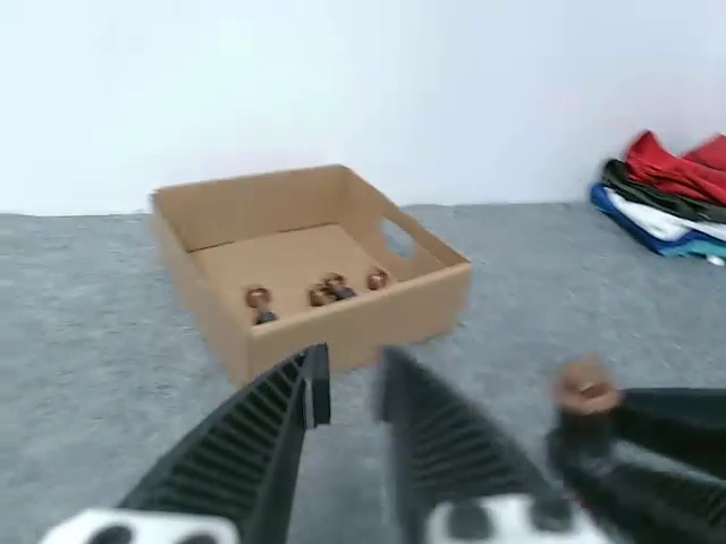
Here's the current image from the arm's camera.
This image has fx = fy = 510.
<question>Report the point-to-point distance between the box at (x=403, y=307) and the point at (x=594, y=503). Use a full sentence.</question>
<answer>Measured in 3D, the distance from the box at (x=403, y=307) to the point at (x=594, y=503) is 22.3 centimetres.</answer>
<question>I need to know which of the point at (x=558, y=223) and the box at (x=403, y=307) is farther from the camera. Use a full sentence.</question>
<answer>As for the point at (x=558, y=223) and the box at (x=403, y=307), the farther away is the point at (x=558, y=223).</answer>
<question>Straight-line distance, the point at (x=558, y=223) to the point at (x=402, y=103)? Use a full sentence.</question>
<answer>The point at (x=558, y=223) and the point at (x=402, y=103) sit about 25.7 centimetres from each other.</answer>
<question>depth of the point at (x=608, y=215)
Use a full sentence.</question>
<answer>In this image, the depth of the point at (x=608, y=215) is roughly 68.3 centimetres.</answer>
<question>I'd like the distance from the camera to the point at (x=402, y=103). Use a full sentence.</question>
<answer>The point at (x=402, y=103) appears at a camera distance of 53.4 centimetres.</answer>
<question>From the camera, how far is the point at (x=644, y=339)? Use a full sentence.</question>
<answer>The point at (x=644, y=339) sits 47.3 centimetres from the camera.</answer>
